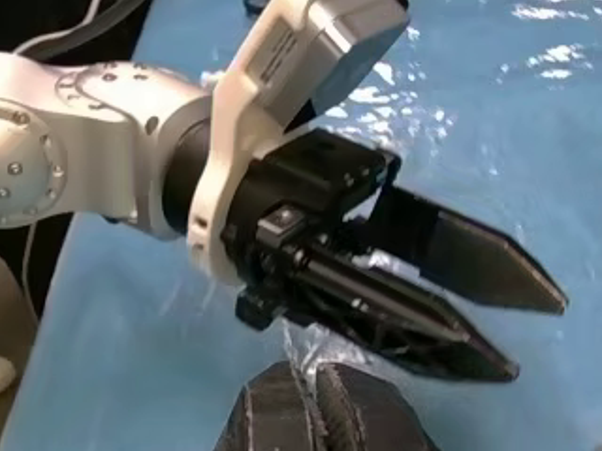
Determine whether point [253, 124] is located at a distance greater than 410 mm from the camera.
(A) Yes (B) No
(B) No
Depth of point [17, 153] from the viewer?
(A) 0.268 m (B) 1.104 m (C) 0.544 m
(A) 0.268 m
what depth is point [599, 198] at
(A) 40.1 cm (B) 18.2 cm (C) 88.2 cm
(A) 40.1 cm
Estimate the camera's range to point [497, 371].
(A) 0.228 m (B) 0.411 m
(A) 0.228 m
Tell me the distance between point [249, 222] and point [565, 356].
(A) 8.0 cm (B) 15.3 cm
(B) 15.3 cm
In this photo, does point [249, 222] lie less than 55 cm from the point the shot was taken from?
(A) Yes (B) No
(A) Yes
